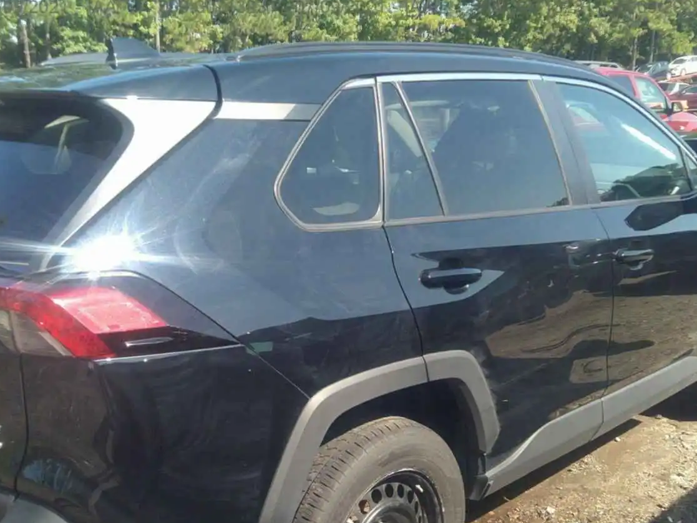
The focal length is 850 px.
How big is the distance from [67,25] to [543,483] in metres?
30.1

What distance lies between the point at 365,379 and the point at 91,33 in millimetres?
30967

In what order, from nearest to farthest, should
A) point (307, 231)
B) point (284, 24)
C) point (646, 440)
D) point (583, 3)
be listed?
point (307, 231)
point (646, 440)
point (284, 24)
point (583, 3)

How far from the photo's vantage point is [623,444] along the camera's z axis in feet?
14.8

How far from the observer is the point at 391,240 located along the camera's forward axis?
2684 millimetres

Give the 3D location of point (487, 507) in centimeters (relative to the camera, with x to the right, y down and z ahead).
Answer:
(64, 113, 385)

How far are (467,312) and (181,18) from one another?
29.4m

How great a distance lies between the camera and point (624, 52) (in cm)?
5458

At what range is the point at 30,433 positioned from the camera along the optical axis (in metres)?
2.03

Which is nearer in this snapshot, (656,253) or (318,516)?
(318,516)

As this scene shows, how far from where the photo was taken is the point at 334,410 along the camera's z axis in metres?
2.38

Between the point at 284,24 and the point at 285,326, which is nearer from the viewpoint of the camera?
the point at 285,326

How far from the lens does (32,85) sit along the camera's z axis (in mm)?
2462

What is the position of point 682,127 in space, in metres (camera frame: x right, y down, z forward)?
(6.52, -2.59, 17.21)

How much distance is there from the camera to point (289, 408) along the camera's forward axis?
227 centimetres

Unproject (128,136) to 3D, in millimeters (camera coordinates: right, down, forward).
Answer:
(-578, -324, 2226)

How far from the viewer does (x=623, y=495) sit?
395 centimetres

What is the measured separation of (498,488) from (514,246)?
0.89 meters

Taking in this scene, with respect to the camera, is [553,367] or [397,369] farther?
[553,367]

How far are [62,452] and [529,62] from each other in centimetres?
250

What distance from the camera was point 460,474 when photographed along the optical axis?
9.71 ft

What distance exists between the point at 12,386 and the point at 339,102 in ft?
4.38

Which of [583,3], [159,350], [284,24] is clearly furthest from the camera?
[583,3]
